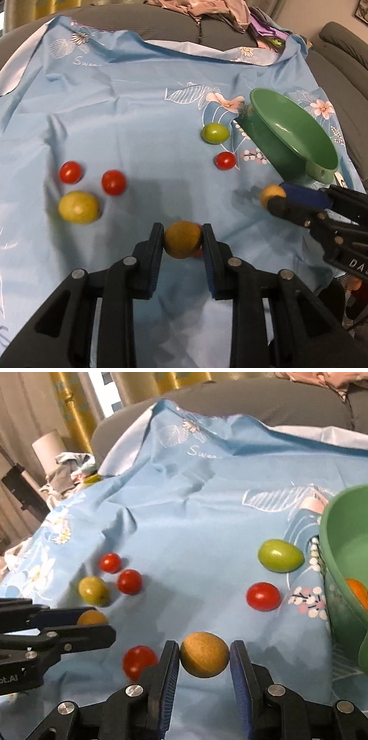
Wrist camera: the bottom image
Are the camera and the cloth at (206, 510) separated by more than 40 cm? Format: JSON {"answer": false}
What is the direct line distance between point (202, 667) and the cloth at (206, 510) in centimetres? Format: JSON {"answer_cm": 24.6}
Determine whether point (352, 724) is located at a distance greater than 2 cm from the camera. Format: JSON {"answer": true}
Point (189, 444) or point (361, 527), which one's closer? Format: JSON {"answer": "point (361, 527)"}
Quick one: depth of point (166, 498) in centimetres? Format: JSON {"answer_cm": 34.9}
At what distance from the camera does point (322, 480) appear in centimetres? Format: JSON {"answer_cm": 32.4}
Please report the distance between the lens and point (30, 685). (Unit: centimetres) Format: JSON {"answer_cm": 7.9}
Give me the depth of point (202, 667). (Unit: centimetres) Format: JSON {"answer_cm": 10.5}
